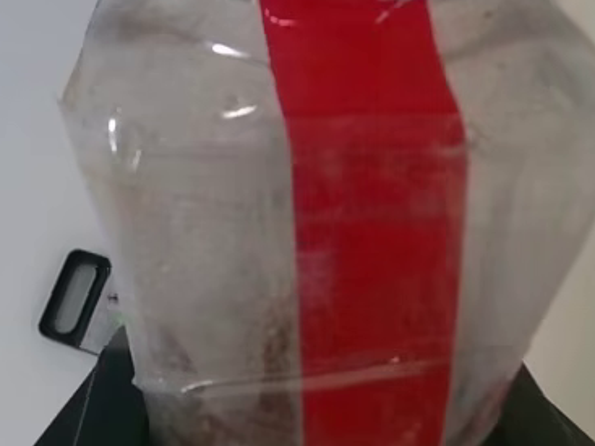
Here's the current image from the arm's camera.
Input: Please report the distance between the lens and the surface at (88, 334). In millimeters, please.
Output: 518 mm
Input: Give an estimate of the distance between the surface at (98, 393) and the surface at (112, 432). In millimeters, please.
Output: 6 mm
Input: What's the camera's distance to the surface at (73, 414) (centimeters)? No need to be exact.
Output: 7 cm
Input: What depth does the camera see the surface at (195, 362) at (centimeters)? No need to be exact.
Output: 6 cm
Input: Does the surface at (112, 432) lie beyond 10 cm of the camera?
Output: No
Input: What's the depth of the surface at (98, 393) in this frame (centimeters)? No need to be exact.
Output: 7 cm
